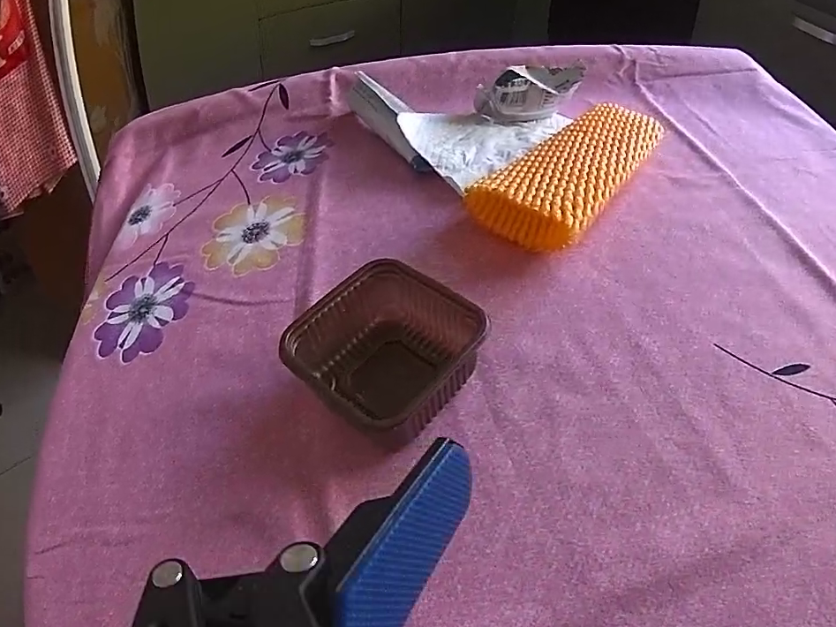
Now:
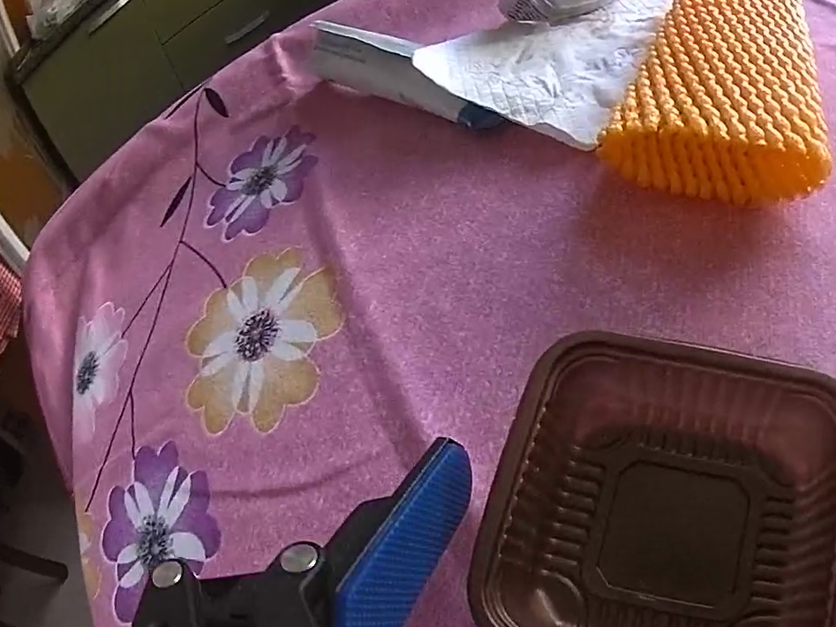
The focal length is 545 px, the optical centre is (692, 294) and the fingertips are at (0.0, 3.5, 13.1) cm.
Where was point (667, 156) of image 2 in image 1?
[493, 208]
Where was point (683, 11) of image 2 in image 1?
[565, 132]
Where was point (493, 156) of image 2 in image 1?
[418, 188]
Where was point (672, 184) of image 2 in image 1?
[494, 226]
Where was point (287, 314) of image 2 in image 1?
[276, 228]
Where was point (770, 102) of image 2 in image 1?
[566, 194]
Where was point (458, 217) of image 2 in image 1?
[384, 213]
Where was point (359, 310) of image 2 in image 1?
[313, 238]
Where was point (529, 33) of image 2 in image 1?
[479, 124]
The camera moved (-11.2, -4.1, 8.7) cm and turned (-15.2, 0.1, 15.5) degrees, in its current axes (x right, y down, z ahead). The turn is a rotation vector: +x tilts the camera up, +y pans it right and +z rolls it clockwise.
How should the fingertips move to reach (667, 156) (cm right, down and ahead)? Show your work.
In image 1: (493, 208)
Lens distortion: too large to triangulate
Depth by eye ≈ 15.9 cm
Right of the camera = (x − centre x) × depth / focal length = (667 − 692) × 15.9 / 545 = -0.7 cm
Down from the camera = (y − centre y) × depth / focal length = (156 − 294) × 15.9 / 545 = -4.0 cm
From the fingertips = (right, down, depth) − fingertips = (-0.7, -4.0, 15.9) − (0.0, 3.5, 13.1) = (-0.7, -7.5, 2.8) cm
Between the fingers? no
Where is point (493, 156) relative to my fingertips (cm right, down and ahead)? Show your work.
In image 1: (418, 188)
Lens distortion: too large to triangulate
Depth by eye ≈ 18.2 cm
Right of the camera ≈ -7.1 cm
Down from the camera ≈ -5.0 cm
From the fingertips = (right, down, depth) − fingertips = (-7.1, -5.0, 18.2) − (0.0, 3.5, 13.1) = (-7.1, -8.5, 5.1) cm
Between the fingers? no
